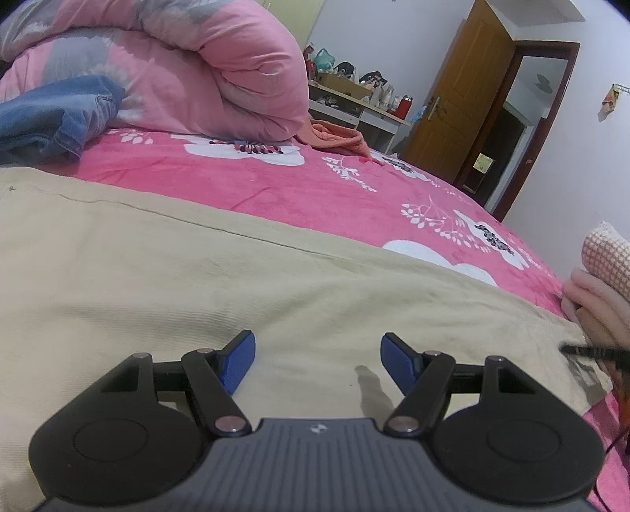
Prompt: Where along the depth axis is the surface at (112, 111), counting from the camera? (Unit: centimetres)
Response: Its depth is about 30 centimetres.

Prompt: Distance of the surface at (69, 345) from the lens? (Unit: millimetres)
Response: It's 94 millimetres away.

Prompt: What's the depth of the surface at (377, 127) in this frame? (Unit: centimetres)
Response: About 191 centimetres from the camera.

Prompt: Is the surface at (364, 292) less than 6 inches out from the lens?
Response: no

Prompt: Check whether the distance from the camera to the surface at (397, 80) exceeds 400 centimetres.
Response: no

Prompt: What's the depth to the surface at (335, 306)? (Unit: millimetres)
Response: 200 millimetres, roughly.

